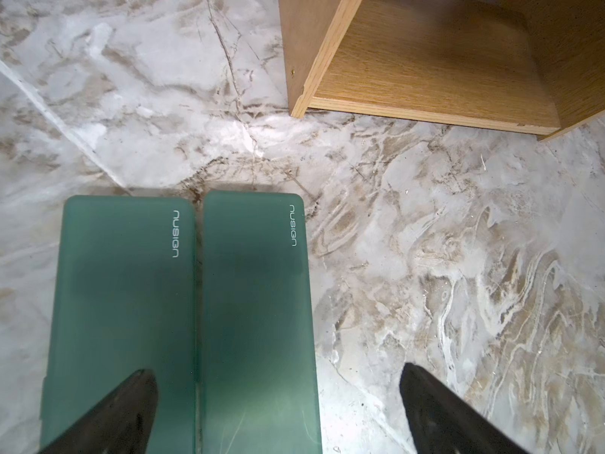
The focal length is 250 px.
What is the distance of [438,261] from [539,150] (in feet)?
0.69

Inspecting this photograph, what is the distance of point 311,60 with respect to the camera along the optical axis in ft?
0.59

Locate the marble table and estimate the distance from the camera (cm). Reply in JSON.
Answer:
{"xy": [470, 236], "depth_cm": 25.9}

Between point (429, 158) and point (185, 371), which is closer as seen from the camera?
point (185, 371)

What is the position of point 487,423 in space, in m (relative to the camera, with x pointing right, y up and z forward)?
(0.046, -0.046, 0.067)

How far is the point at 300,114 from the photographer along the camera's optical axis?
22.0 centimetres

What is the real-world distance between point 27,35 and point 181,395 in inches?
9.67

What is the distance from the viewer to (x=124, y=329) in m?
0.12

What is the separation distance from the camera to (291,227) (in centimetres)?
17.0

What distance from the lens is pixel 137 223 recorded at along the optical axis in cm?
13.8

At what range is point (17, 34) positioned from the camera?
16.1 cm

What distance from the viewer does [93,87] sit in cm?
17.1

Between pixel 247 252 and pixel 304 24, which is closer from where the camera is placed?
pixel 247 252

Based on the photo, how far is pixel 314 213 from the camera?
20.7cm

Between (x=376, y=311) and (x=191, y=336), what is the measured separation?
13.9 centimetres

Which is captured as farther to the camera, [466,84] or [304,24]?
[466,84]

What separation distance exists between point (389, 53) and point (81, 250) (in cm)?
28.2

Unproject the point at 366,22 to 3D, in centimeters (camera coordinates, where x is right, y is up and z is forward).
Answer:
(5.8, 17.7, 24.9)
